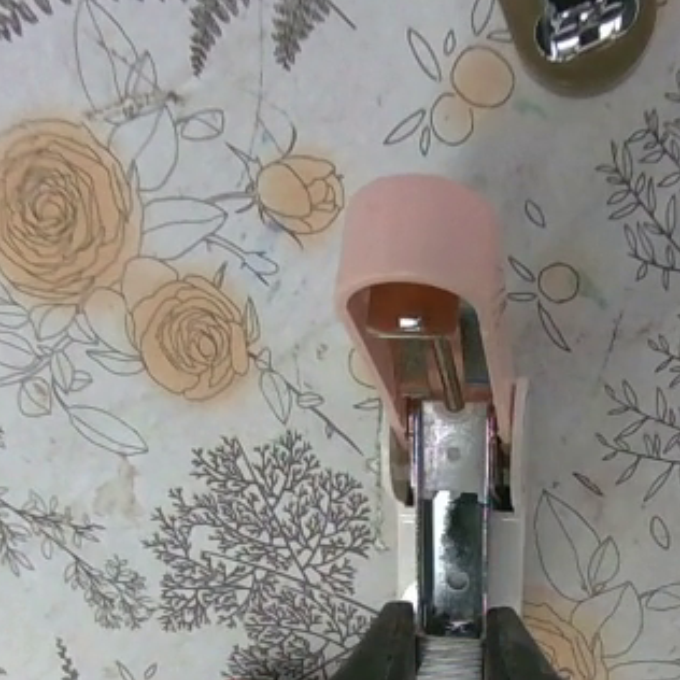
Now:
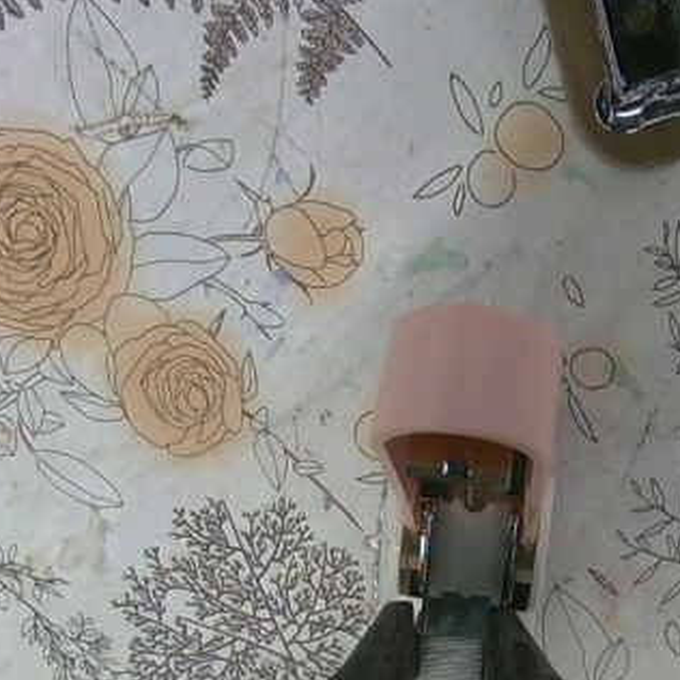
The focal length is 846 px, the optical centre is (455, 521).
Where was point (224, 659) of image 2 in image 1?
[247, 588]
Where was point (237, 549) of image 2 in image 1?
[252, 482]
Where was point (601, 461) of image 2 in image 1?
[575, 368]
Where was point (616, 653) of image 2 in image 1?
[606, 551]
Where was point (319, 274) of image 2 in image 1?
[307, 221]
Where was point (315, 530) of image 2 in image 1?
[320, 458]
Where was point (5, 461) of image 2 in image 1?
[42, 420]
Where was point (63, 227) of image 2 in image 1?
[81, 202]
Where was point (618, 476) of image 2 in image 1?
[592, 381]
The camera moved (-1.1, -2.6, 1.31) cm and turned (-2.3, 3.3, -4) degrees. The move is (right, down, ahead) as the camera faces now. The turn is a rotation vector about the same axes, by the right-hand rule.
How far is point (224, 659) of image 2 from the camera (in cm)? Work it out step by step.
In image 1: (247, 588)
Lens distortion: small
With the camera's turn undone = (247, 588) rotated by (2.3, -3.3, 4) degrees = (192, 538)
Parallax in y = 538 - 659 = -121 px
Pixels from centre = 538 - 521 = 17 px
Depth = (focal length * move down - pixels from centre * move ahead) / parallax = (846 * (-2.6) - 17 * 1.31) / (-121) = (-2199.6 - 22.27) / (-121) = -2221.87 / (-121) = 18.4 cm
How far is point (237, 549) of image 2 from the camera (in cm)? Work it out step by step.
In image 1: (252, 482)
Lens distortion: small
With the camera's turn undone = (252, 482) rotated by (2.3, -3.3, 4) degrees = (204, 431)
Parallax in y = 431 - 549 = -118 px
Pixels from centre = 431 - 521 = -90 px
Depth = (focal length * move down - pixels from centre * move ahead) / parallax = (846 * (-2.6) - (-90) * 1.31) / (-118) = (-2199.6 - (-117.9)) / (-118) = -2081.7 / (-118) = 17.6 cm
